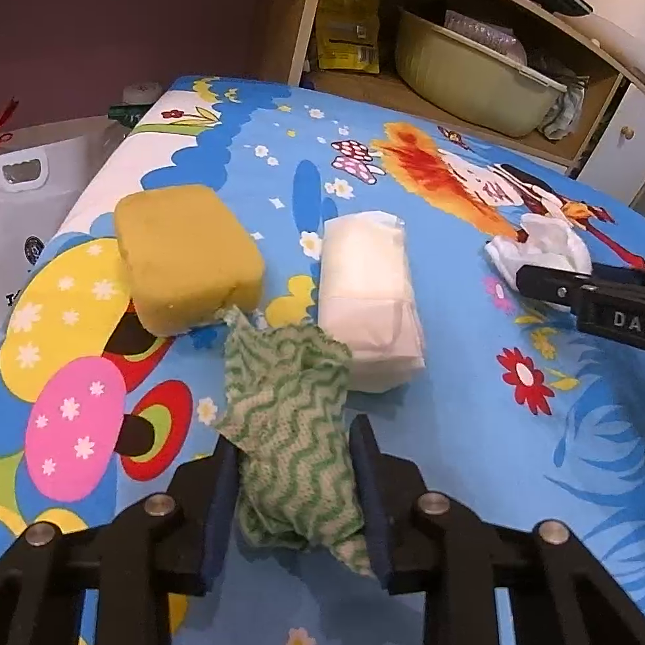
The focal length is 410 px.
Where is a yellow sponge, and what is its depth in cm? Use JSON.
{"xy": [188, 259], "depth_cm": 14.5}
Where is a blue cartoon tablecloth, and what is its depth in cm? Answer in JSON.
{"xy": [464, 423], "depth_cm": 16.2}
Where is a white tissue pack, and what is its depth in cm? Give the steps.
Location: (369, 298)
Edge pixels: (317, 311), (414, 294)
Size in the image = sqrt((414 - 317)^2 + (311 - 294)^2) = 98 px
Physical size ≈ 4.0 cm
Distance = focal length * physical size / size in the image = 410 * 4.0 / 98 = 16.7 cm
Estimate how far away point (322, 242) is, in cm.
21.2
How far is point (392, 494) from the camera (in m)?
0.082
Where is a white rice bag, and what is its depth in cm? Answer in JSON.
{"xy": [10, 213], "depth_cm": 43.6}
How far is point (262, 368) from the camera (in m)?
0.124
